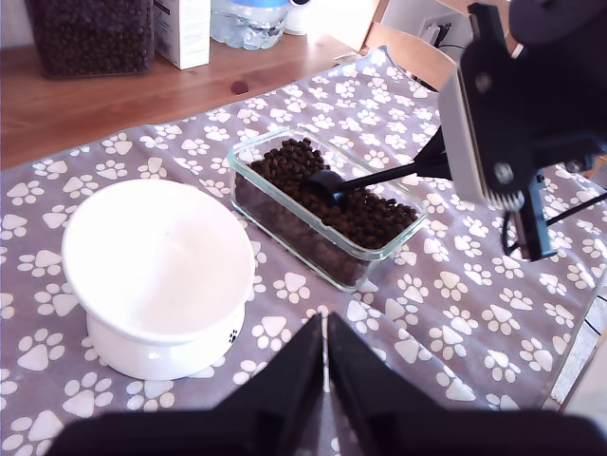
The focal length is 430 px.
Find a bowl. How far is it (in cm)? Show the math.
Position in the image: (158, 260)
Opposite edges: (127, 181), (201, 370)
Size in the image = √((201 - 127)² + (370 - 181)²) = 203 px
True size ≈ 15.1 cm
Distance = focal length × true size / size in the image = 430 × 15.1 / 203 = 32.0 cm
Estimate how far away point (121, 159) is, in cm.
47.3
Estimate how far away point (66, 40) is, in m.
0.53
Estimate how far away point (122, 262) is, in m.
0.31
